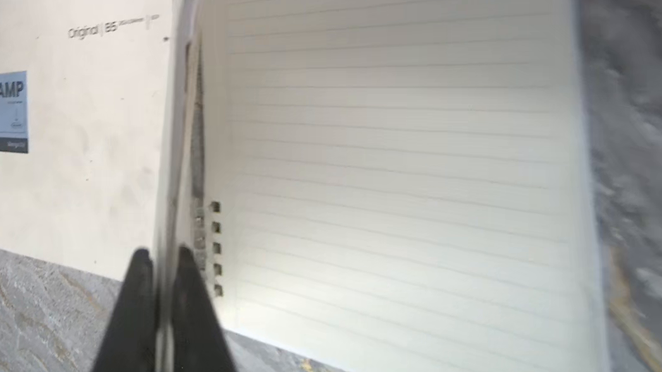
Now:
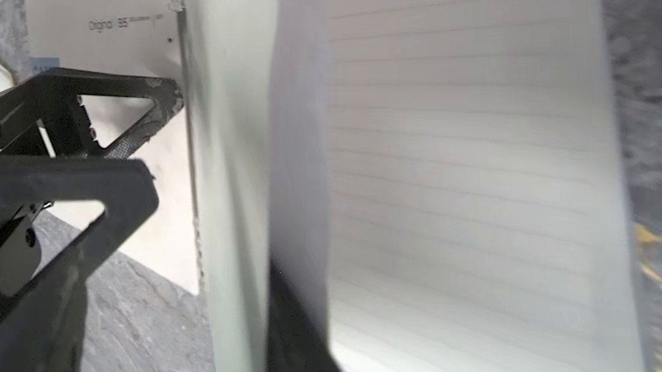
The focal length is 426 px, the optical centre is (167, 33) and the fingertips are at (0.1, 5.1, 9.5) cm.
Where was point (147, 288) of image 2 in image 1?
[81, 297]
